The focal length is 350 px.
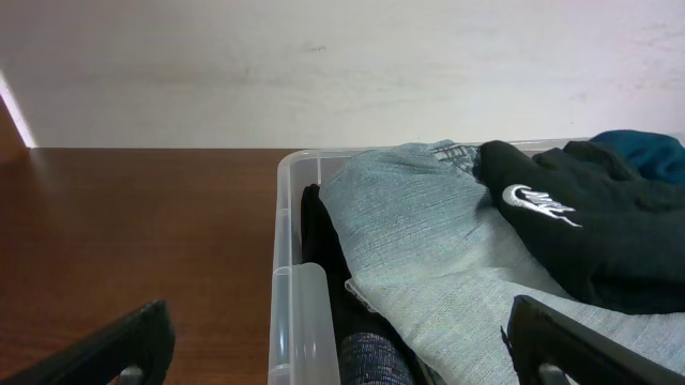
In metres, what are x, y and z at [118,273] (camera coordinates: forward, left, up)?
(0.353, 0.231, -0.082)

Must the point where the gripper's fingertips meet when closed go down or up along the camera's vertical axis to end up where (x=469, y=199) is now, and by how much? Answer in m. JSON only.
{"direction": "up", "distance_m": 0.030}

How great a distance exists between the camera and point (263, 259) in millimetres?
372

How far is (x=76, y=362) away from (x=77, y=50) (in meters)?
0.676

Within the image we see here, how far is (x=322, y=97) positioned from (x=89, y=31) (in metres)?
0.379

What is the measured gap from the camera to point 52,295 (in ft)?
1.073

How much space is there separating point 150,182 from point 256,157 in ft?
0.545

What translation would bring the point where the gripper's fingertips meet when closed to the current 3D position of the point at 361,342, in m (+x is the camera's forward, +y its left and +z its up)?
(0.075, -0.009, -0.040)

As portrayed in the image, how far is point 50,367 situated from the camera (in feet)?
0.198

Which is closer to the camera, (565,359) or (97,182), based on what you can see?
(565,359)

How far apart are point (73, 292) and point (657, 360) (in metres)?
0.433

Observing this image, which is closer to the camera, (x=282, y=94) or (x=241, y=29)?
(x=241, y=29)

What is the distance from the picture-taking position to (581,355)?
0.220 ft

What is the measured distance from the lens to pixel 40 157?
0.601 m

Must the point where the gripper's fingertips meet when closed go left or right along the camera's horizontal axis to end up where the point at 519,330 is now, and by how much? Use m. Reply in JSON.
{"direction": "right", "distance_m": 0.047}

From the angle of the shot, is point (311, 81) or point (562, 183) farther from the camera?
point (311, 81)

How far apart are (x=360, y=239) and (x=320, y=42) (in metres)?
0.445

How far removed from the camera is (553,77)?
569 mm

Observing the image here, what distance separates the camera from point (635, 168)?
270mm

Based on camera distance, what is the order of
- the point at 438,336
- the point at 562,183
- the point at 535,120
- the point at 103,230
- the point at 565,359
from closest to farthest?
the point at 565,359
the point at 438,336
the point at 562,183
the point at 103,230
the point at 535,120

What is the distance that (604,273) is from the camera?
14.8cm

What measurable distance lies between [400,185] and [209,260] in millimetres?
258

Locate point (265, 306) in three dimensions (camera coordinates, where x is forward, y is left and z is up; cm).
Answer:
(31.7, 7.1, -10.3)

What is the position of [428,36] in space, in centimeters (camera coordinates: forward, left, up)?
(54.1, -13.2, 24.5)

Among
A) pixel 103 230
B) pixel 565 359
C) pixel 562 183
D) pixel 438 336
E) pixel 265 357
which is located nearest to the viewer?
pixel 565 359

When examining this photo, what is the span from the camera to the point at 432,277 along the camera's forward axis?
0.182m

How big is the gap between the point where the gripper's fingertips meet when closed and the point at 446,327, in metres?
0.084
